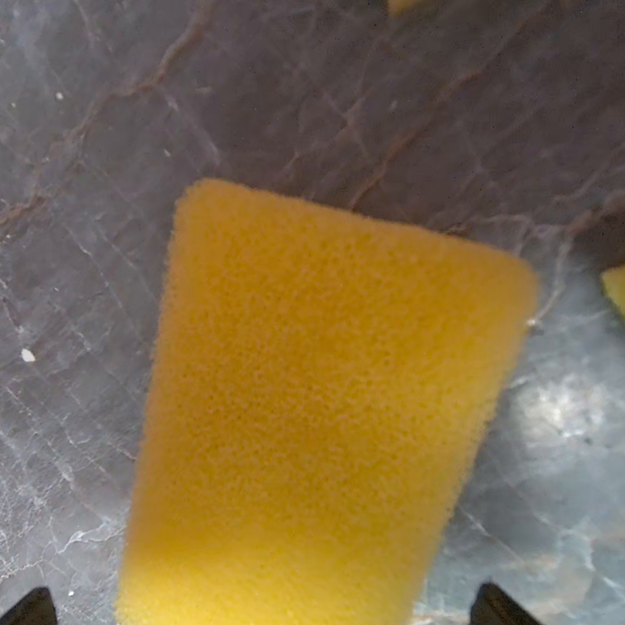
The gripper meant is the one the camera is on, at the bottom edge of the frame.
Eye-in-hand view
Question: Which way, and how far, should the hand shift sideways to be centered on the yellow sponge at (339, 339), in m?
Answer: 0.017m to the right.

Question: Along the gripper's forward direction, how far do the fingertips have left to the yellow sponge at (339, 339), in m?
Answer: 0.014m.

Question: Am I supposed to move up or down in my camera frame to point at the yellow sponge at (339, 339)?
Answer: Up.

